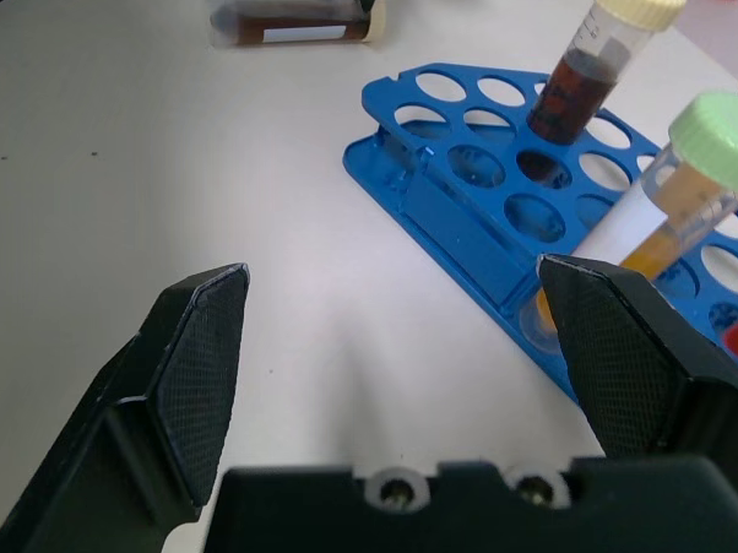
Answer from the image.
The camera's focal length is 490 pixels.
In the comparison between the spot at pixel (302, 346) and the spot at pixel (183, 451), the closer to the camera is the spot at pixel (183, 451).
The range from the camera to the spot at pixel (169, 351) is 2.5 inches.
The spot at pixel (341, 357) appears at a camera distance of 7.8 inches.
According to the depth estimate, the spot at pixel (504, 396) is 8.1 inches from the camera.
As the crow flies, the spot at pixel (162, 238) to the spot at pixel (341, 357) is 3.7 inches.
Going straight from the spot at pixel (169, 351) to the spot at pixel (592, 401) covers 2.7 inches.
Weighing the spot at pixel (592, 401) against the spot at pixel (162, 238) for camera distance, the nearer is the spot at pixel (592, 401).
